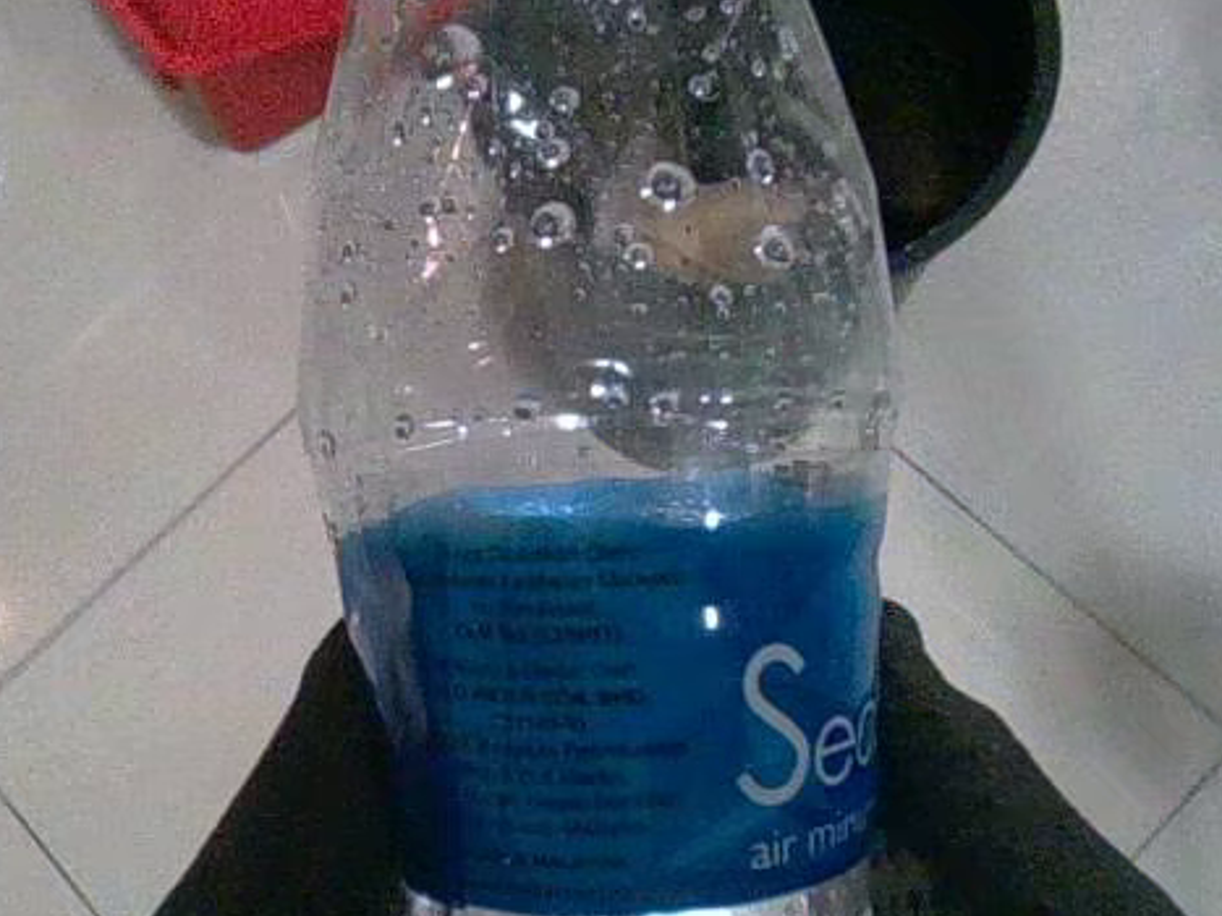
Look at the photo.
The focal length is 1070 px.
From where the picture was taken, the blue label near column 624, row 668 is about 6.8cm away.
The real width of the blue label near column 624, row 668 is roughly 3.4cm.
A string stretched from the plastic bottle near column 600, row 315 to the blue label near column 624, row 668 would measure 2.6cm.
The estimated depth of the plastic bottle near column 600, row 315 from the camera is 7.6cm.
